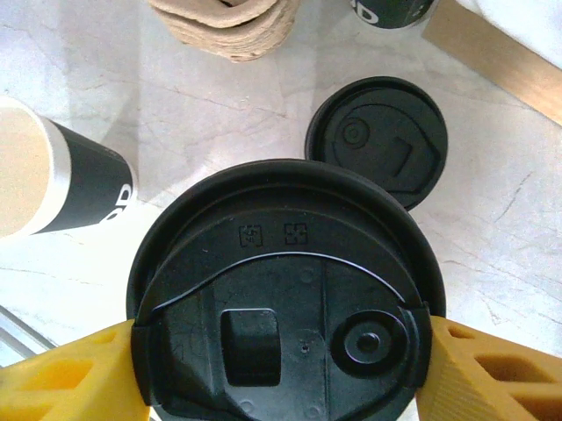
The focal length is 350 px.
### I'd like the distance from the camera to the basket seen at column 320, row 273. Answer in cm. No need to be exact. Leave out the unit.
Basket not visible.

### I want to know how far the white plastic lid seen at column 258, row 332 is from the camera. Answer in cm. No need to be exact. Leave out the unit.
Not in this picture.

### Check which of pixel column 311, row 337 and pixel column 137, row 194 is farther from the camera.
pixel column 137, row 194

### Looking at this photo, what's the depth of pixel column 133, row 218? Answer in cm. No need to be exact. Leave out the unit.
30

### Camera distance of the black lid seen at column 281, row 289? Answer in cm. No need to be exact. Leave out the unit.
8

